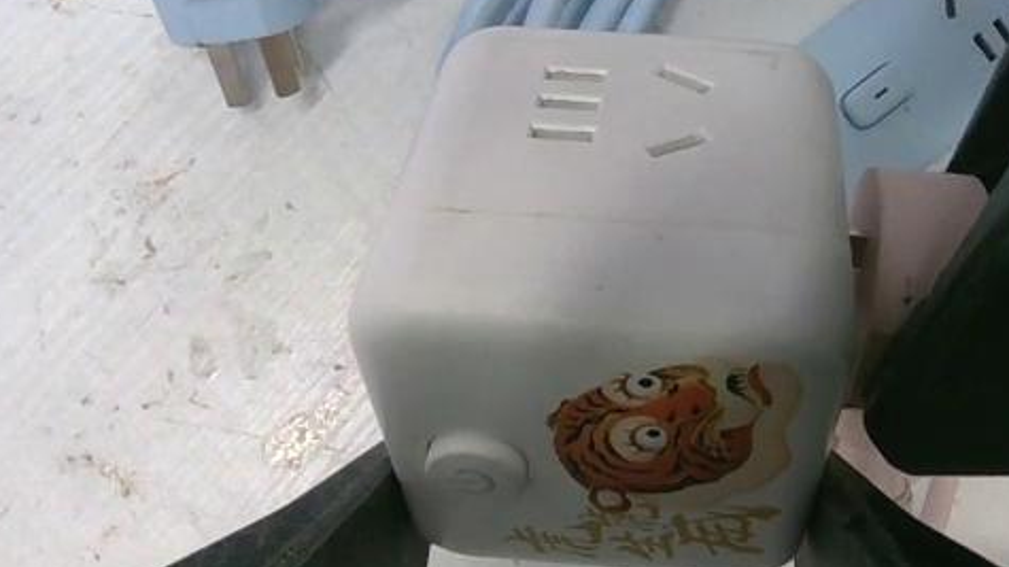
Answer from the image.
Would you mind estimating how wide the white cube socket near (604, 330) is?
54 mm.
